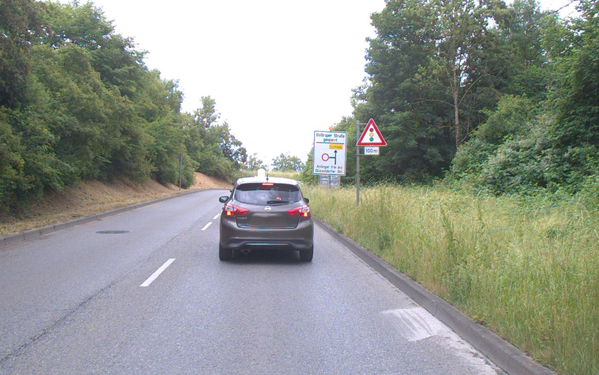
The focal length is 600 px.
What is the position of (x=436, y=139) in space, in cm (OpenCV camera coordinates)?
(938, -308, 4066)

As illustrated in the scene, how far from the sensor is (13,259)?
10.7 m

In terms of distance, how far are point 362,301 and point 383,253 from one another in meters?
3.25

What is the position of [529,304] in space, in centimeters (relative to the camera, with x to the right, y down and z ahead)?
(205, 99, 530)

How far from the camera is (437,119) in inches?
1413

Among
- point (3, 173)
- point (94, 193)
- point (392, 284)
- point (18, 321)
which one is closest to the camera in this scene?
point (18, 321)

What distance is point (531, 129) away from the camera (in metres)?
22.8

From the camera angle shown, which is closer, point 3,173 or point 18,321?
point 18,321

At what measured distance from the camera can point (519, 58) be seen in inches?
1656

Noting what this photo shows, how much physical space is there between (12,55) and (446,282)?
14.6 m

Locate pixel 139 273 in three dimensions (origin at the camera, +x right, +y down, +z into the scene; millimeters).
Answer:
(-2534, 1301, 9500)

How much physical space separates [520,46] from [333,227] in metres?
29.8

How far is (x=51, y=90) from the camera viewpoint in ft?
68.0

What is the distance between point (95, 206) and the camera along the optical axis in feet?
80.4

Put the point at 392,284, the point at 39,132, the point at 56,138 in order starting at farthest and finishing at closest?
the point at 56,138 → the point at 39,132 → the point at 392,284

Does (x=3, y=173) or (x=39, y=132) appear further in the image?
(x=39, y=132)

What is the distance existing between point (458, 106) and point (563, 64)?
47.4ft

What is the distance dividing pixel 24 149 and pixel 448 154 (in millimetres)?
27755

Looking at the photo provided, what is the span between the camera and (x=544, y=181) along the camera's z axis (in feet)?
65.3

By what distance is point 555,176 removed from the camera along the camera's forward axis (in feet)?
60.4

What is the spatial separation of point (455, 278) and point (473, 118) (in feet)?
98.8

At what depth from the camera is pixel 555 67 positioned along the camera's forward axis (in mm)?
21050

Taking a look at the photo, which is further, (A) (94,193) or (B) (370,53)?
(B) (370,53)
